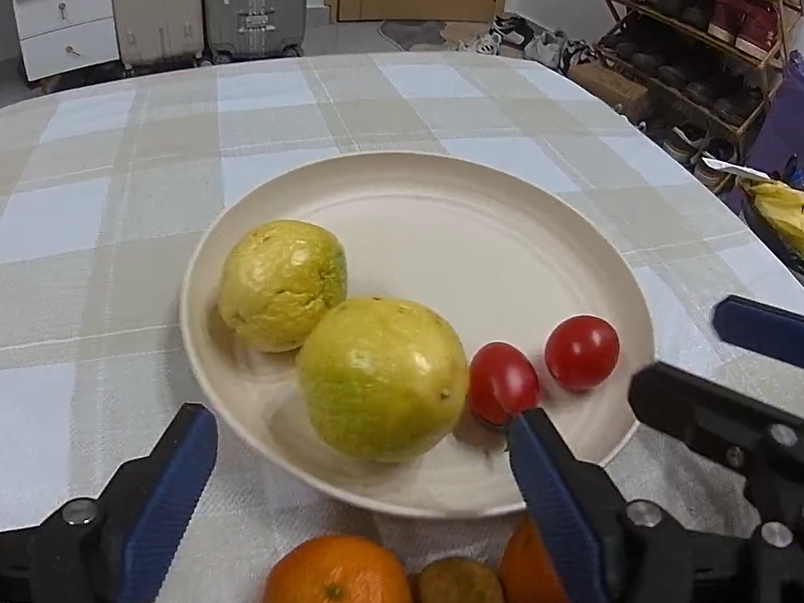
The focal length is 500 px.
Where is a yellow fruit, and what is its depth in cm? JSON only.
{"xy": [287, 272], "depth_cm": 20.4}
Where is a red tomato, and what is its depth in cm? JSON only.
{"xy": [583, 351], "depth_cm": 21.6}
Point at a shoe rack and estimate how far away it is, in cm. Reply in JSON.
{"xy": [758, 64], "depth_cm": 114.7}
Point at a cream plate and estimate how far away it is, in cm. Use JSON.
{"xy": [462, 239], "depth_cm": 30.5}
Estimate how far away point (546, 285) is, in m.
0.276
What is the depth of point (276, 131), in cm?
40.6
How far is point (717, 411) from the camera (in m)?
0.125
